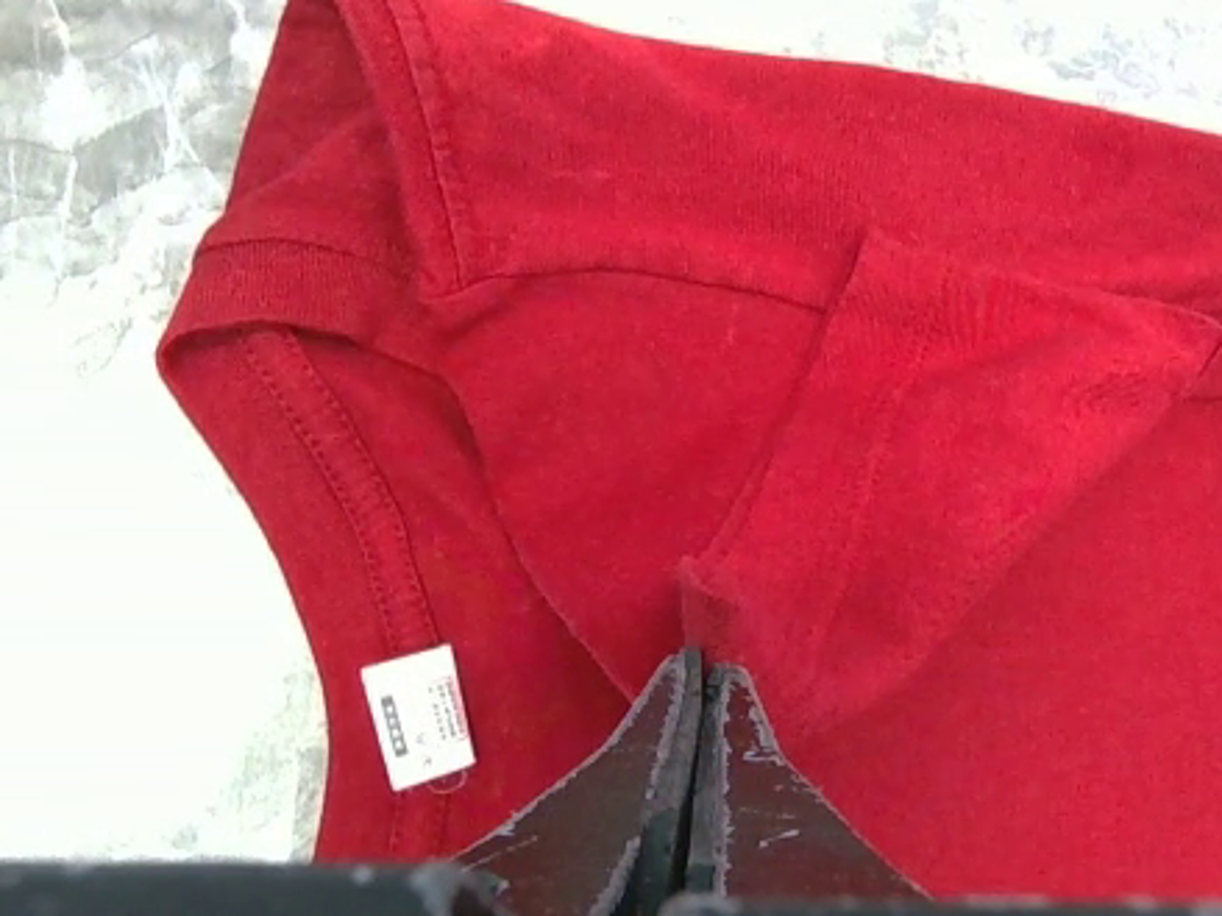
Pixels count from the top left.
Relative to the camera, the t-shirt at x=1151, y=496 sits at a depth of 30 cm.
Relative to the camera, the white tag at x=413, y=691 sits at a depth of 22 cm.
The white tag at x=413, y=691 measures 2 cm across.
